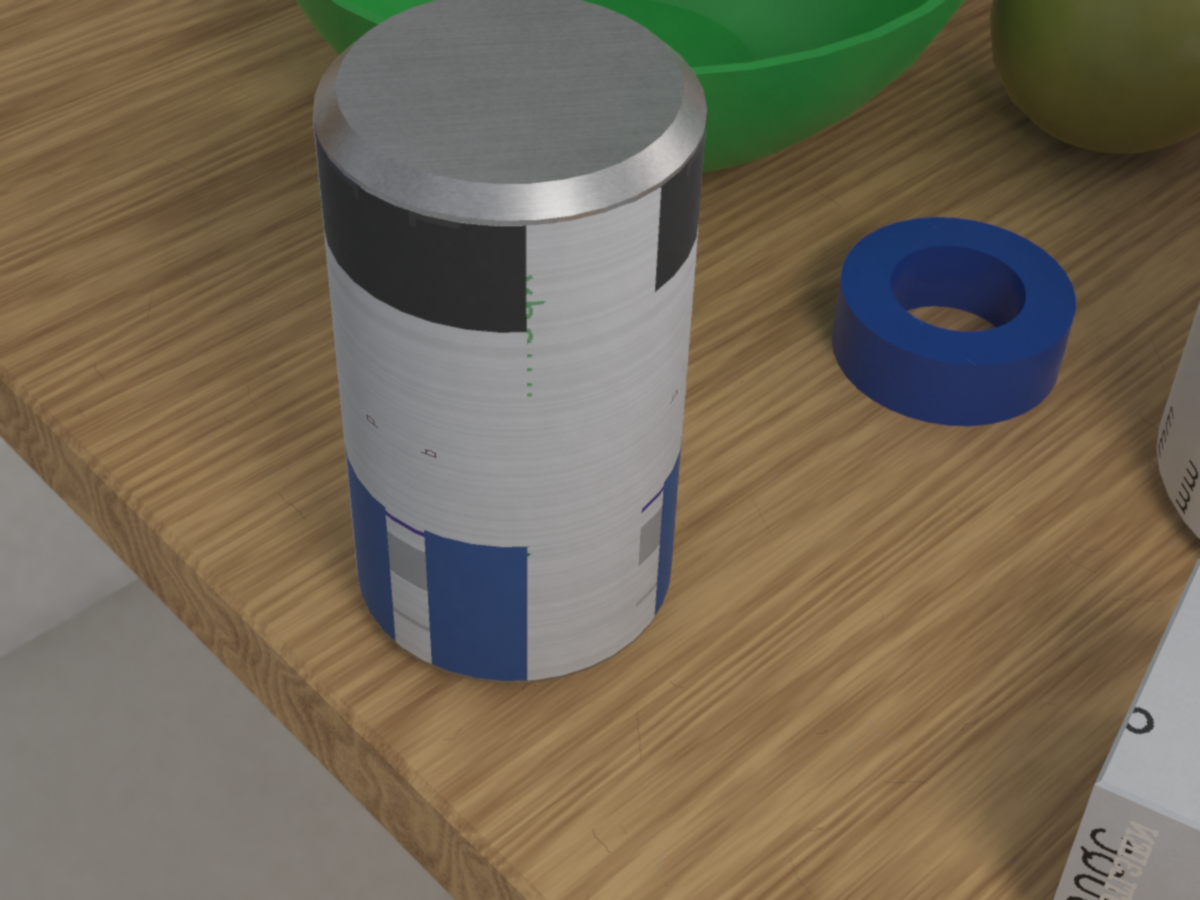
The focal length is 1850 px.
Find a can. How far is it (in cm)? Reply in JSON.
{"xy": [511, 324], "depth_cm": 30.2}
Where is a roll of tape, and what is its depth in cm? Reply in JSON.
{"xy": [942, 359], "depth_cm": 41.7}
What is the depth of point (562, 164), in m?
0.29
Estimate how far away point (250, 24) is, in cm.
54.7
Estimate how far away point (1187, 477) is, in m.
0.40
